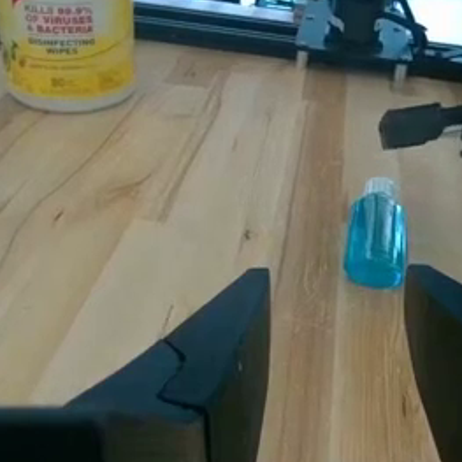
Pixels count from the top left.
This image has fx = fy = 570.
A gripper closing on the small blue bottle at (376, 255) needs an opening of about 34 millimeters.
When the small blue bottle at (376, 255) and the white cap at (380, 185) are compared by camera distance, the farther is the white cap.
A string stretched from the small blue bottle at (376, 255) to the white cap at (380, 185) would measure 76 millimeters.
